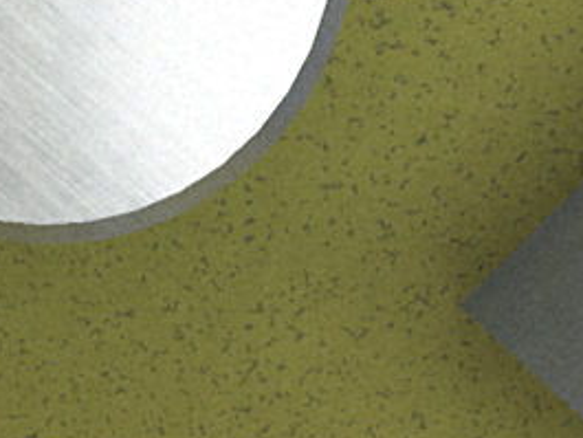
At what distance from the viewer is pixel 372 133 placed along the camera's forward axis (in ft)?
0.56

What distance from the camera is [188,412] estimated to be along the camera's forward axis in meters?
0.18

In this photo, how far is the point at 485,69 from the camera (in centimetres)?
17.3

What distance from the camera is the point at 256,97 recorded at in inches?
5.16

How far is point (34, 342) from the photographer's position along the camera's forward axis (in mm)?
169
